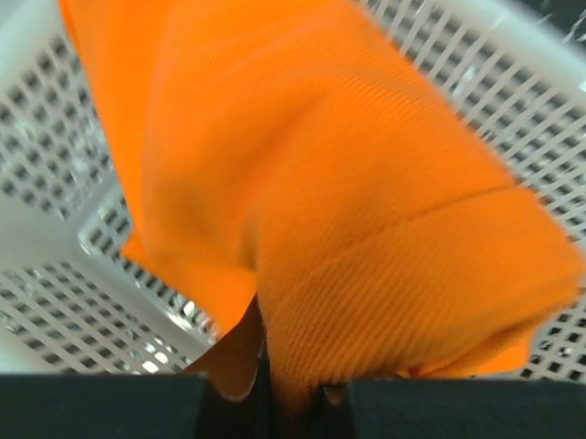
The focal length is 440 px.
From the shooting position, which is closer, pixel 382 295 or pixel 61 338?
pixel 382 295

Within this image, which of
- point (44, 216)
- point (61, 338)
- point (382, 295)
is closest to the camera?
point (382, 295)

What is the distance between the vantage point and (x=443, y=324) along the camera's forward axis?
75mm

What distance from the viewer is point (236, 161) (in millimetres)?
109

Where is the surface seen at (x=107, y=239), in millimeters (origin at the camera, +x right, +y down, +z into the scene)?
(-120, 14, 287)

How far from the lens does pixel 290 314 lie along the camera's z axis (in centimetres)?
8.1

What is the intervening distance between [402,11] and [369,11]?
0.067ft

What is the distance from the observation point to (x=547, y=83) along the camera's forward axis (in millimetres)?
210

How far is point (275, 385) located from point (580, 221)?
25.1 centimetres

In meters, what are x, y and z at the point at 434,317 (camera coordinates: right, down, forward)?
(0.025, 0.017, 0.075)

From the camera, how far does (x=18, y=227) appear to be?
0.816 feet

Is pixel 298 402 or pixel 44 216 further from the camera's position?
pixel 44 216

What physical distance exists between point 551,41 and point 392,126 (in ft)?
0.525

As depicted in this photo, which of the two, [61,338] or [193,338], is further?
[193,338]

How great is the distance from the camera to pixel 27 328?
198 millimetres

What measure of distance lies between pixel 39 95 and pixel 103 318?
0.121 m

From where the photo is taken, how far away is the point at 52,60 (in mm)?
219

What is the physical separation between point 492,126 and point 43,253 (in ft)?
0.891

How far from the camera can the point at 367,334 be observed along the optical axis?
75 millimetres

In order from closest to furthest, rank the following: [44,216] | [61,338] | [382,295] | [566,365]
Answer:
[382,295], [61,338], [566,365], [44,216]

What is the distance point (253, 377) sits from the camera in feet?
0.252

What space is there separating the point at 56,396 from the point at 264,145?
79 mm

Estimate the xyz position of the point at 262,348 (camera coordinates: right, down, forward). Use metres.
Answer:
(-0.006, 0.027, 0.091)
